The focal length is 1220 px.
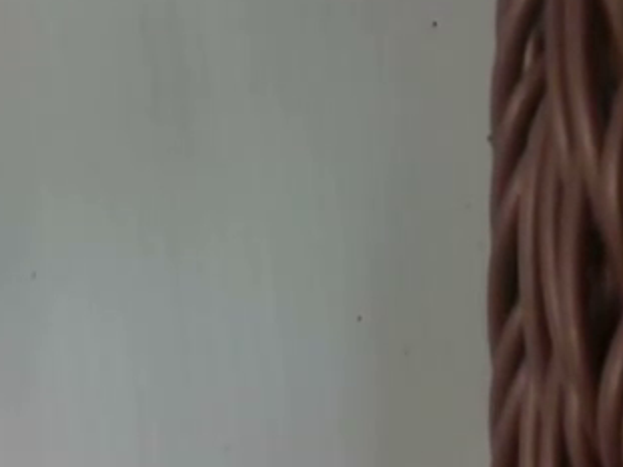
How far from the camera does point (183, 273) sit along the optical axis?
0.240m

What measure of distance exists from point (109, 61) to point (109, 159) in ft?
0.060

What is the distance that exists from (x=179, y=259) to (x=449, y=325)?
0.068m

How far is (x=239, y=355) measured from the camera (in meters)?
0.249

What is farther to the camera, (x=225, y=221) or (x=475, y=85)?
(x=475, y=85)

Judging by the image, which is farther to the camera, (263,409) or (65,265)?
(263,409)

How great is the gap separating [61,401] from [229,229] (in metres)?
0.047

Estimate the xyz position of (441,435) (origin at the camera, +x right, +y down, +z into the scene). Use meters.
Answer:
(0.029, 0.045, 0.278)

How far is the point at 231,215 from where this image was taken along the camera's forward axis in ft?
0.801

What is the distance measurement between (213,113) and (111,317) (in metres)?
0.045

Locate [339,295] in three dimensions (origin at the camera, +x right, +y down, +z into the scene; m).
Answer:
(0.006, 0.013, 0.260)

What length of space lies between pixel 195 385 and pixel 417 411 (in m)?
0.056

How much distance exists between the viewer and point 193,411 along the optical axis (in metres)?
0.245

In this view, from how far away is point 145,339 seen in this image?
0.780 feet

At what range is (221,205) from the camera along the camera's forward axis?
24.3 centimetres

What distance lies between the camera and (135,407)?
0.238 meters

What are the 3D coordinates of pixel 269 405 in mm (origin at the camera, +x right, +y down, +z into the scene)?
(-9, 36, 254)

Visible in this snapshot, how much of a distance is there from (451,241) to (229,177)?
0.057 m

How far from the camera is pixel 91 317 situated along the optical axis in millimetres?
231

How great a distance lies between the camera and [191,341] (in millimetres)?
243

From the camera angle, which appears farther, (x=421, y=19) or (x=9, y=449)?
(x=421, y=19)
